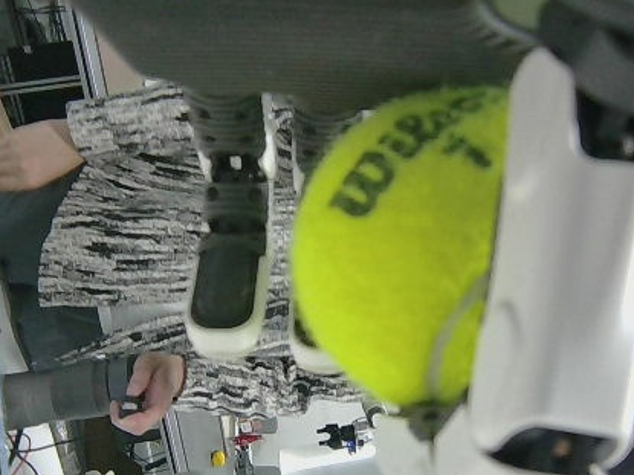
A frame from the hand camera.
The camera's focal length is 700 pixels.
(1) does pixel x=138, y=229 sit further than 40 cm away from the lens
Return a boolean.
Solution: True
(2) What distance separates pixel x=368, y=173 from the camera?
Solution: ~9.1 cm
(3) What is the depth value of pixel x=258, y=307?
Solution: ~17.9 cm
